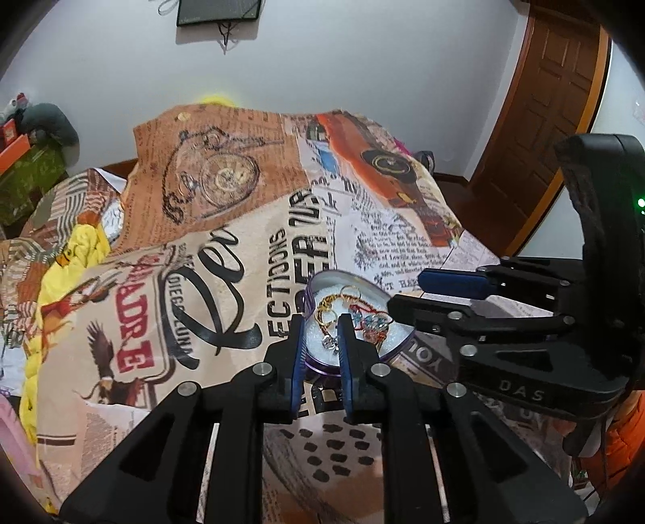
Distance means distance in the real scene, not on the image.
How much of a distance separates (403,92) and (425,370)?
5.386 feet

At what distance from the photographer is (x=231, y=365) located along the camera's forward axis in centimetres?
18.4

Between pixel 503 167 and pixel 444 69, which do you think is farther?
pixel 503 167

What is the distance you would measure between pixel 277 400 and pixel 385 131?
82.6 centimetres

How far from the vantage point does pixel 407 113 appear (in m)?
1.394

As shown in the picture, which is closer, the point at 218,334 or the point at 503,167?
the point at 218,334

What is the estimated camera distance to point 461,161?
1.844 metres

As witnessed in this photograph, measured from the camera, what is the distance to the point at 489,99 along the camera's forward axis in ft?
4.505

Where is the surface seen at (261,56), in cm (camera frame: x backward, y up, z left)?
(-91.4, 103.3, 31.3)

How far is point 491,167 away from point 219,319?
2.236 m

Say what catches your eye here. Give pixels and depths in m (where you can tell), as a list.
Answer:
- newspaper-print cloth (226, 250): 0.279 m
- heart-shaped purple tin (393, 350): 0.176 m
- wooden door (556, 105)

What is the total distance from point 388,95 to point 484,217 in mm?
1208

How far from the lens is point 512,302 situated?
0.263 metres

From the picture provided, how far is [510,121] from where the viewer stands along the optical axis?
1.311 m

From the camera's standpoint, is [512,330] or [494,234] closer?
[512,330]

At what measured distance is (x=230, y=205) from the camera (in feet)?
1.459

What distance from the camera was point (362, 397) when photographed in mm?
70

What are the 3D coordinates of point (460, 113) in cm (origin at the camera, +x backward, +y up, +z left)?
(-145.7, 112.7, -106.0)
